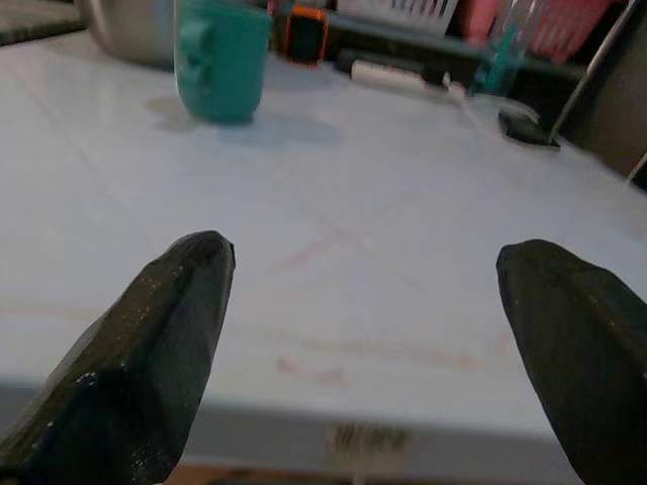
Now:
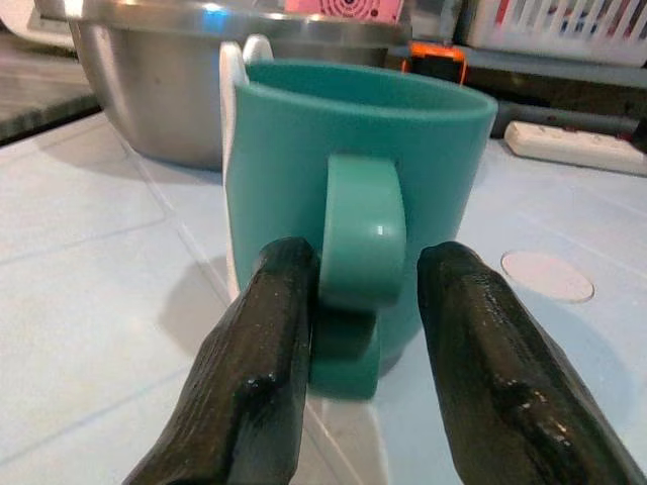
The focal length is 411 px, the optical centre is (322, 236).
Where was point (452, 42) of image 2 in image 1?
[325, 6]
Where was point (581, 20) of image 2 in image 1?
out of view
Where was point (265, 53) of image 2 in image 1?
out of view
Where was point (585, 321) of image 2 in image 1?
[334, 125]
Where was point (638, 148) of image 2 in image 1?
[422, 79]
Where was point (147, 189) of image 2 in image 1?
[123, 69]
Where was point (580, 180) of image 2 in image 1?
[384, 93]
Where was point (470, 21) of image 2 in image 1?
out of view
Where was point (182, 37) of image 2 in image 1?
out of view
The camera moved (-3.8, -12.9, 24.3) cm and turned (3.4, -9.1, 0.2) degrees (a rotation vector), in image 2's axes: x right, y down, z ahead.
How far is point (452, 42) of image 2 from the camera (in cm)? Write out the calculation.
Same point in image 1: (325, 6)
Lens distortion: small
Corrected for the turn = (325, 6) rotated by (-3.4, 9.1, -0.2) degrees = (389, 34)
Parallax in x = 389 - 452 = -63 px
Pixels from centre = 389 - 322 = 67 px
Depth = (focal length * move right - pixels from centre * move ahead) / parallax = (411 * (-3.8) - 67 * 24.3) / (-63) = (-1561.8 - 1628.1) / (-63) = -3189.9 / (-63) = 50.6 cm
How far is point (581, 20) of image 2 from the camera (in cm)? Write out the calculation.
Same point in image 1: out of view, so can't triangulate
Depth by eye ≈ 45.5 cm
